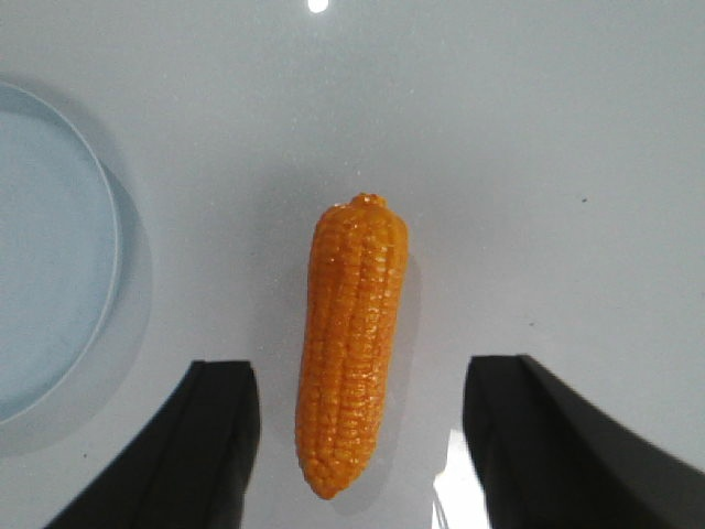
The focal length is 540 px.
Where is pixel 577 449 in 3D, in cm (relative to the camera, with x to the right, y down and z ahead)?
(3.4, 2.9, 8.1)

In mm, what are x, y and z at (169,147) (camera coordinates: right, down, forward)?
(-97, -56, 292)

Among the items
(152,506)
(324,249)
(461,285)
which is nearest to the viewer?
(152,506)

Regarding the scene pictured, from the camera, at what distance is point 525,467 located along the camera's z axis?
0.083 metres

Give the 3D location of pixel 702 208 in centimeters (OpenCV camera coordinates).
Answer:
(16.9, -2.1, 26.3)

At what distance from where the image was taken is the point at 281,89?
0.289 m

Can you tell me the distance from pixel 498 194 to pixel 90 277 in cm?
21.7

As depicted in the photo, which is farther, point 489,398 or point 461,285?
point 461,285

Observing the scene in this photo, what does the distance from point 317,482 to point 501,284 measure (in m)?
0.126

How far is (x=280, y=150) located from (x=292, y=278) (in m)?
0.068

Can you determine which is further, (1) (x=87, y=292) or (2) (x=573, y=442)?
(1) (x=87, y=292)

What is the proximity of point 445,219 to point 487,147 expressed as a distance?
0.140ft

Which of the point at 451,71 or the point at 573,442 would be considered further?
the point at 451,71

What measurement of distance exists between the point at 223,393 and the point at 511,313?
0.651 ft

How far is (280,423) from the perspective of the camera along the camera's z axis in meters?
0.274

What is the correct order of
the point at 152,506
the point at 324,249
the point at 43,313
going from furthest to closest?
1. the point at 43,313
2. the point at 324,249
3. the point at 152,506

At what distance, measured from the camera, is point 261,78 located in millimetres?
291

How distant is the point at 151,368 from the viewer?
283 mm

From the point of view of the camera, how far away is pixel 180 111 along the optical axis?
294 mm

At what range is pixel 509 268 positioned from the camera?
269mm

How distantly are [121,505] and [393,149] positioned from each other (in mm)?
231

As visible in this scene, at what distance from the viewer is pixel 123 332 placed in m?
0.286

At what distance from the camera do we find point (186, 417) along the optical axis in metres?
0.091
